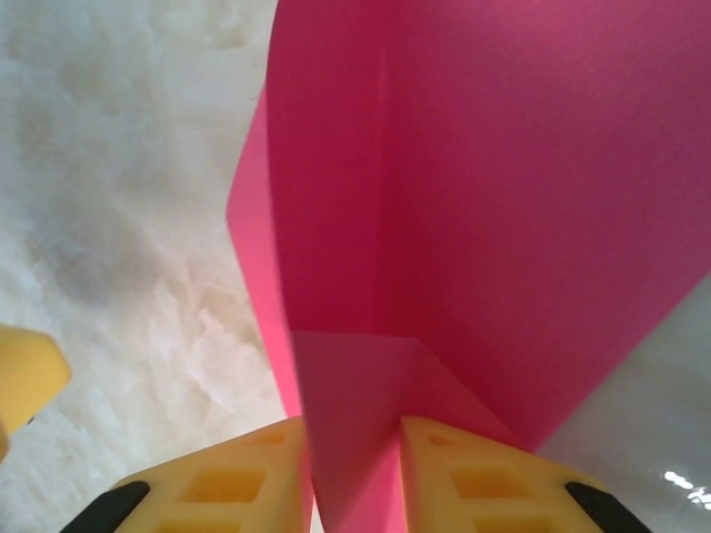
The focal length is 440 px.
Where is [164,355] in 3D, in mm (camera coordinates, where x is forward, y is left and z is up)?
(152, 67, -30)

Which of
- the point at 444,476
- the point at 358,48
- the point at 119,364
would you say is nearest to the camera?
the point at 444,476

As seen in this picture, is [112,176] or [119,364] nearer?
[112,176]

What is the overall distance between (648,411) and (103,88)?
0.529ft

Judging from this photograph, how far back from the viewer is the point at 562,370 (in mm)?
82

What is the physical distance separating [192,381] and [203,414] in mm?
12

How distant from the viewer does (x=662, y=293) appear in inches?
2.78

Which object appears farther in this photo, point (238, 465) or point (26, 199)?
point (26, 199)

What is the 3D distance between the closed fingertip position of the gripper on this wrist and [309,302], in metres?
0.03

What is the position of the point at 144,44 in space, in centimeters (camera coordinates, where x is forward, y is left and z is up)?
(11.8, 5.8, 6.2)

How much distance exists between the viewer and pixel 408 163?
3.45 inches

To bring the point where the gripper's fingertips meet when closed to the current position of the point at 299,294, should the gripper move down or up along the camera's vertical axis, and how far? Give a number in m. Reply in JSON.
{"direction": "up", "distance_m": 0.029}

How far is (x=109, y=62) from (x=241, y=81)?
0.05 metres

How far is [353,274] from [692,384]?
0.07 m

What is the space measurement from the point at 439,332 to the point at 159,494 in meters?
0.06

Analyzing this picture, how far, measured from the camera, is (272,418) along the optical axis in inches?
5.14

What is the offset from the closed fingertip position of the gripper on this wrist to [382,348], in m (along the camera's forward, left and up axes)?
(0.001, -0.005, 0.019)

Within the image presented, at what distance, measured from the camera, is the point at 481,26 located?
7.5cm

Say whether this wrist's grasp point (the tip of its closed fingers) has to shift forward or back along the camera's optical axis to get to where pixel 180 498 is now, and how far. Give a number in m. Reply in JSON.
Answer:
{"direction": "back", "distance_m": 0.033}

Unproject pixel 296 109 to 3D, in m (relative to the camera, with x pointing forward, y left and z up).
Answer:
(0.096, 0.013, 0.036)

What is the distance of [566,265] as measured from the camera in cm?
7.7

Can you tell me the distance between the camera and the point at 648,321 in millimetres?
73

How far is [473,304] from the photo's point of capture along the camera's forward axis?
8.8 centimetres

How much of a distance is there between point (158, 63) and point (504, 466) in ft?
0.41

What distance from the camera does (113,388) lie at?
17.7 centimetres

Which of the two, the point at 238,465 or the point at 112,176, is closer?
the point at 238,465

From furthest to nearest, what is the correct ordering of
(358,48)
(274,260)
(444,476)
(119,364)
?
(119,364) → (274,260) → (358,48) → (444,476)
